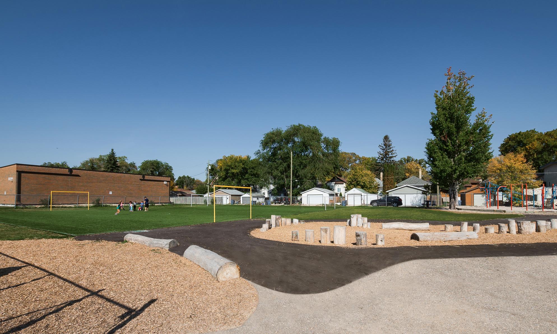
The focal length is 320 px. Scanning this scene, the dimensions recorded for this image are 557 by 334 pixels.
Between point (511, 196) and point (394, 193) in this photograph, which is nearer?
point (511, 196)

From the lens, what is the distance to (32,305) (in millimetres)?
5598

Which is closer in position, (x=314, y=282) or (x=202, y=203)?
(x=314, y=282)

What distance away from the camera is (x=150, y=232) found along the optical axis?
1541cm

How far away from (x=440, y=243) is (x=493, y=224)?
1021 cm

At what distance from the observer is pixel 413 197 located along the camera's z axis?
2244 inches

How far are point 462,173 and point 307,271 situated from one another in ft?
105

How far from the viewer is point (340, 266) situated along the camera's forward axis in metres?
8.72

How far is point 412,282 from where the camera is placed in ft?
24.4

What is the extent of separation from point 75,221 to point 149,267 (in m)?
16.4

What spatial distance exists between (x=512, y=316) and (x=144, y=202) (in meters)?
34.3

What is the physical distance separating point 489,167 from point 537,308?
66527mm

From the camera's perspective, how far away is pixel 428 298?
6.56 meters

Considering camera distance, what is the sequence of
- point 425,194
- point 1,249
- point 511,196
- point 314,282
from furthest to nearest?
point 425,194, point 511,196, point 1,249, point 314,282

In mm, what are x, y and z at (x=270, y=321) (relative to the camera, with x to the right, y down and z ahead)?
(-135, 2715, 5531)

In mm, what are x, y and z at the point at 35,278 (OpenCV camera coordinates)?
(-5351, 2452, 6930)

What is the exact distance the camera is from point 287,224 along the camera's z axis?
19609 millimetres

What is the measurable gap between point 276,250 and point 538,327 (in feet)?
23.0

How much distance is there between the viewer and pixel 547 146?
214 ft

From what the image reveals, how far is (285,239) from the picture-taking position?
13.6m

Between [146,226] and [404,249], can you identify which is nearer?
[404,249]

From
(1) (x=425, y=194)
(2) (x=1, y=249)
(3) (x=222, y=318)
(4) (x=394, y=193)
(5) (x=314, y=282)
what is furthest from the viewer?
(4) (x=394, y=193)

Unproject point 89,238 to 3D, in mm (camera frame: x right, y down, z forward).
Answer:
(-7711, 2927, 12859)
